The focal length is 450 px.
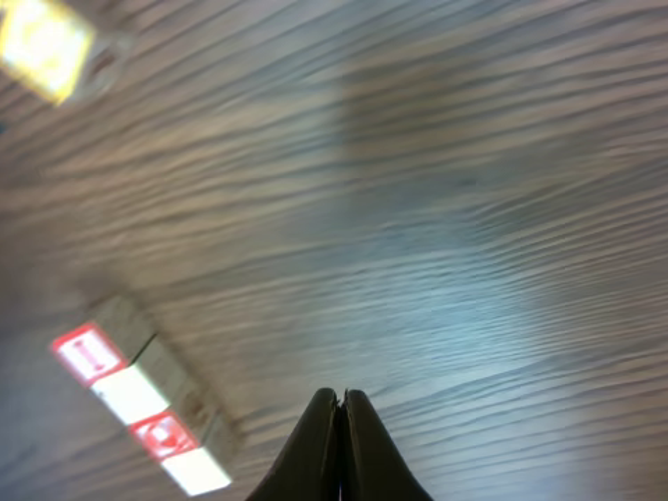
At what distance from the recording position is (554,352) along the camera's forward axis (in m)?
0.226

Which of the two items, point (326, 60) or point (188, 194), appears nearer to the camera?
point (326, 60)

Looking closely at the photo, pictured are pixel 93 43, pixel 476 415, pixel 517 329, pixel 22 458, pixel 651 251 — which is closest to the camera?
pixel 93 43

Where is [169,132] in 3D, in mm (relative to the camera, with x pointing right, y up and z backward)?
(-74, 53, -202)

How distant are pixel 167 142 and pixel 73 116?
45mm

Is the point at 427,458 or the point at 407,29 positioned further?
the point at 427,458

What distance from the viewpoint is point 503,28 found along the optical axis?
0.168 metres

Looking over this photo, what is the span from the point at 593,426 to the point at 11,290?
331 mm

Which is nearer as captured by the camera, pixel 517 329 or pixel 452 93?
pixel 452 93

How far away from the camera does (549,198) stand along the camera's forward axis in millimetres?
193

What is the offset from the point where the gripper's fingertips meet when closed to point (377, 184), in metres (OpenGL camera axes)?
(0.019, 0.064, -0.106)

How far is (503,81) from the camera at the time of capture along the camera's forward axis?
176 mm

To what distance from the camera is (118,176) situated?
21.4 centimetres

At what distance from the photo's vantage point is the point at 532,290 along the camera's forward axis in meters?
0.213

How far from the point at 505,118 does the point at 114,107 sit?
0.169 meters

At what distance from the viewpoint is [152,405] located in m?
0.235

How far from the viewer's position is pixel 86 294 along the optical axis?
0.812ft

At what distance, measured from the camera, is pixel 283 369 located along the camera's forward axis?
0.829 feet

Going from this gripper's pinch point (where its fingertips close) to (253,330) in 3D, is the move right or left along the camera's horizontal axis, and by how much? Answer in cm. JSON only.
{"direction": "left", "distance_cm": 4.4}

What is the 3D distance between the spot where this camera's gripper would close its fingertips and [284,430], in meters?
0.195

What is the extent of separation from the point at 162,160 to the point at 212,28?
6.3 cm

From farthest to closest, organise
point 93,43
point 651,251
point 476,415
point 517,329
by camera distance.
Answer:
point 476,415 > point 517,329 > point 651,251 > point 93,43

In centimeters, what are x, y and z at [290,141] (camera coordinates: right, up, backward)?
(-1.9, 4.8, -19.7)

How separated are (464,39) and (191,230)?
14.8 cm

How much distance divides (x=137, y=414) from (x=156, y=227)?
0.329ft

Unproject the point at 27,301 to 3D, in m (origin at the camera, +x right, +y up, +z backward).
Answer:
(-0.173, -0.029, -0.255)

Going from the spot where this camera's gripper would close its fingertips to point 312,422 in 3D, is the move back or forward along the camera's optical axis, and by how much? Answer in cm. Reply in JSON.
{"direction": "back", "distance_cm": 1.9}
